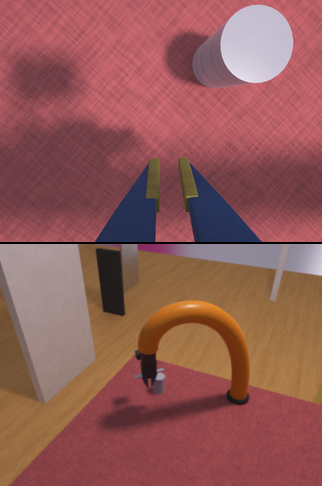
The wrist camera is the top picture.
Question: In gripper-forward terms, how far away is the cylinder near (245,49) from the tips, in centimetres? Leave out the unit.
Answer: 3.4

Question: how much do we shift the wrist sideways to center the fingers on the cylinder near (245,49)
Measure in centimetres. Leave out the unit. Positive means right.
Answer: 5.0

